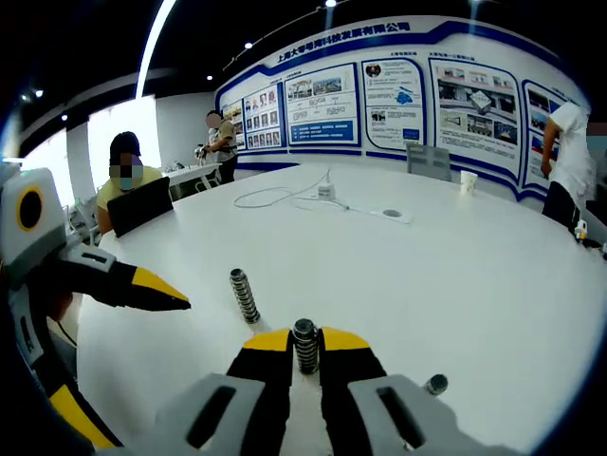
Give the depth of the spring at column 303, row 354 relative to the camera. About 0.114 m.
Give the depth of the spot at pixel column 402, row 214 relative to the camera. About 0.392 m.
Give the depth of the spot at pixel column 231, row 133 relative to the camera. About 2.138 m.
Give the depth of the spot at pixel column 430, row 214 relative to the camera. About 0.390 m.
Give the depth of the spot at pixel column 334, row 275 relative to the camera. About 0.237 m.
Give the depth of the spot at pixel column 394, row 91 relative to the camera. About 1.521 m.
